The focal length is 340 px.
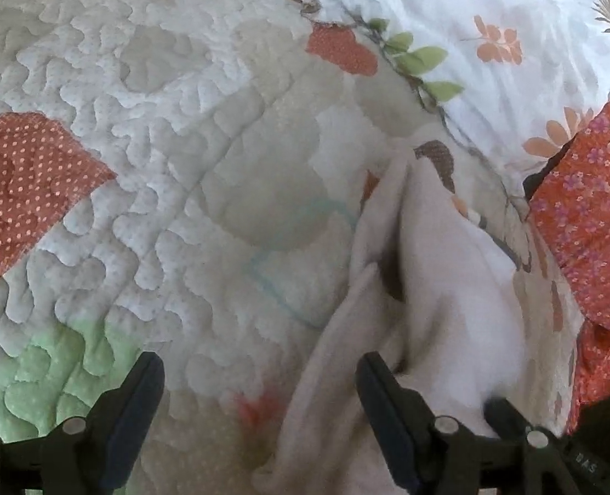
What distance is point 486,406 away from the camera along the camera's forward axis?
0.20 metres

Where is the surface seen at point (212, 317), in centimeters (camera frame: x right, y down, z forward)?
(-4.5, 3.4, 15.7)

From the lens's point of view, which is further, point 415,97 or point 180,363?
point 415,97

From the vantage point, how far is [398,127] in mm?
311

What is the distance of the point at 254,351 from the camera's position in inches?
6.49

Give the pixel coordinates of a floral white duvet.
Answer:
(484, 11)

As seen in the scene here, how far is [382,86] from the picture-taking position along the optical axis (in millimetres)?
315

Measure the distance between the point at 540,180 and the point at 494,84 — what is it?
0.26 metres

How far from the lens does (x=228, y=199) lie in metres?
0.18

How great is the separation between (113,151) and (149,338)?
95mm

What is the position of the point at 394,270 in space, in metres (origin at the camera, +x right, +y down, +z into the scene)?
(0.059, 0.015, 0.217)

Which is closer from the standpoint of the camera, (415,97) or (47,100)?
(47,100)

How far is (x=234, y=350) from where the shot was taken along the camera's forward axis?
6.25 inches

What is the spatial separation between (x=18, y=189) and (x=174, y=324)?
0.10 meters

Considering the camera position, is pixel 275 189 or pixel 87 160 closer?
pixel 87 160

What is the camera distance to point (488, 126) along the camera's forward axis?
36.3cm

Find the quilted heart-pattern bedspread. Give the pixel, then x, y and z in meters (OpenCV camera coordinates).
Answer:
(100, 229), at (-0.092, -0.009, 0.131)

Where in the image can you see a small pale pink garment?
(439, 284)

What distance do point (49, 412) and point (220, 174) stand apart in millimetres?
151

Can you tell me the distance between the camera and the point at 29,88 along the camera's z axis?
0.12 m
